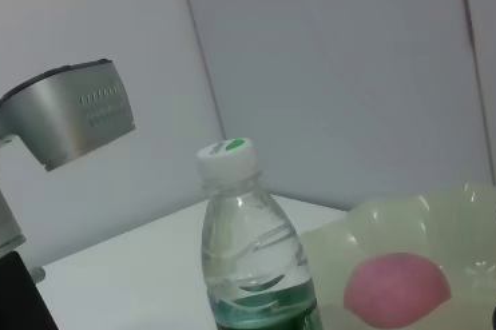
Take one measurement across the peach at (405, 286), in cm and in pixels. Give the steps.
Physical size ~ 6.4 cm
Endpoints: (345, 306), (443, 274)
Apparent size = sqrt((443 - 345)**2 + (306 - 274)**2) = 103 px
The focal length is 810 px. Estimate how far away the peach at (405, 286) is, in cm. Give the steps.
Distance from the camera = focal length * physical size / apparent size = 810 * 6.4 / 103 = 50.3 cm
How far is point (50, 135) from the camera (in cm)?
40.6
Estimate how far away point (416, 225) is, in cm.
62.5
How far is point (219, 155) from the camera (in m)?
0.426
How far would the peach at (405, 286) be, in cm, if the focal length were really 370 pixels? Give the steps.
Distance from the camera = focal length * physical size / apparent size = 370 * 6.4 / 103 = 23.0 cm
